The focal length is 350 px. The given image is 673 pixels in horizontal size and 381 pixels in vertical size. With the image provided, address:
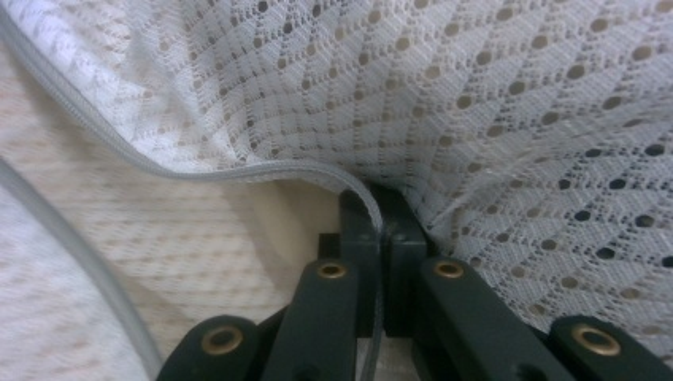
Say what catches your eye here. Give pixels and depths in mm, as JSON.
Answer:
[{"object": "open zipper", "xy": [262, 170], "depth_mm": 106}]

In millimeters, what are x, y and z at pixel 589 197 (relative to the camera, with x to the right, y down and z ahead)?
(49, 1, 67)

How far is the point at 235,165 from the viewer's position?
0.11m

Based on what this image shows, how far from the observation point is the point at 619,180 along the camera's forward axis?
0.207ft

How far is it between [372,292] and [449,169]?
3.4 cm

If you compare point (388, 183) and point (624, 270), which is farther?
point (388, 183)

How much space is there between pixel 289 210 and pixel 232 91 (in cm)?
4.6

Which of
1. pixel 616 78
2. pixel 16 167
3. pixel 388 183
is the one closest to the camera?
pixel 616 78

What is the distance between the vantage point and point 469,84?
0.223 ft

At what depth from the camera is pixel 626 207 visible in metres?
0.06

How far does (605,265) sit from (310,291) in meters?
0.06

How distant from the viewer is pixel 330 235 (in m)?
0.09

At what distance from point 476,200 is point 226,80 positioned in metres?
0.07

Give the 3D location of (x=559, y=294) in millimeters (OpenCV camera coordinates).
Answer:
(48, 22, 73)

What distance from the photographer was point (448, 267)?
0.237ft

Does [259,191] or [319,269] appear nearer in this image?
[319,269]

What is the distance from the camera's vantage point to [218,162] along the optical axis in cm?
11.2

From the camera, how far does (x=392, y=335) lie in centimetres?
8.1
